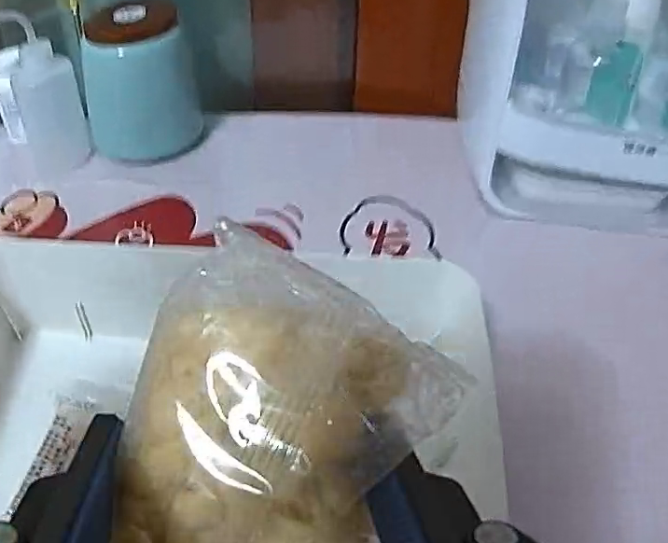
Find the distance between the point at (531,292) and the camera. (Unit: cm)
Roughly 43.2 cm.
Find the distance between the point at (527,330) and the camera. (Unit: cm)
Roughly 40.5 cm.
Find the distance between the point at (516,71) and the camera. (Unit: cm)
Roughly 38.6 cm.
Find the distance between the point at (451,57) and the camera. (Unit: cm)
Roughly 56.2 cm.
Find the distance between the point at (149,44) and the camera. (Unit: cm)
Roughly 43.7 cm.
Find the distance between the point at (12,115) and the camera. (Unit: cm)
Roughly 49.8 cm.
